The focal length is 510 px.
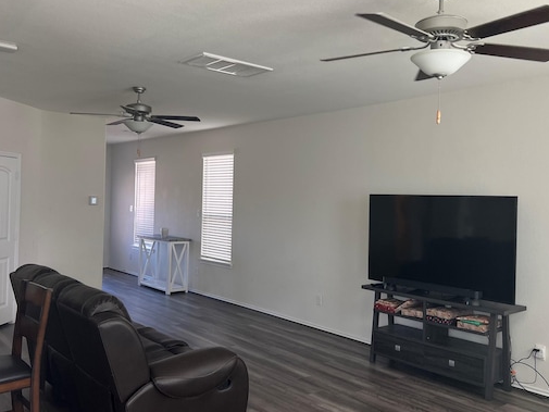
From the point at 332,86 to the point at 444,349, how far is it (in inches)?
101

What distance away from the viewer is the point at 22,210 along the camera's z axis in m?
6.40

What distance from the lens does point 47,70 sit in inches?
175

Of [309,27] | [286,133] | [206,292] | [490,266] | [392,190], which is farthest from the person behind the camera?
[206,292]

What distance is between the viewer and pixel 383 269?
16.4 ft

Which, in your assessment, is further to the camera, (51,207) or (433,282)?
(51,207)

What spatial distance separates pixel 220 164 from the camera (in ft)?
25.7

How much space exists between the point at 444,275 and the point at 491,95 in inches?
66.2

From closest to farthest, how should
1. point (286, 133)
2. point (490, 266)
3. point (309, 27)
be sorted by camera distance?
point (309, 27), point (490, 266), point (286, 133)

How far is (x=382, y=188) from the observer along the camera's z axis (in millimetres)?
5426

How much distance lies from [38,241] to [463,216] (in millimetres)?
5340

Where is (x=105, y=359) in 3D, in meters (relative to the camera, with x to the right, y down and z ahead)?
(-0.90, 0.82, 2.77)

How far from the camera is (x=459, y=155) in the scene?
15.5 feet

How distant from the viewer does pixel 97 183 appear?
24.1 feet

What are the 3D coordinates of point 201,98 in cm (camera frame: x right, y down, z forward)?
(-78, -116, 547)

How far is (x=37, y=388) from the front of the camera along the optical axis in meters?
2.85

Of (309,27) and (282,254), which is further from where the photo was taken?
(282,254)

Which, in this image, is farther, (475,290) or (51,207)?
(51,207)

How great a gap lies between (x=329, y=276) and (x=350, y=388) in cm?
188

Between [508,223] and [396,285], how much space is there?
125cm

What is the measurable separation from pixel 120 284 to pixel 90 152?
9.16ft

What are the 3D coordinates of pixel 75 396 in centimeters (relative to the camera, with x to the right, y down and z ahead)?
(-130, 124, 340)

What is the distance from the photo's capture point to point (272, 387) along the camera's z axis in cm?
426
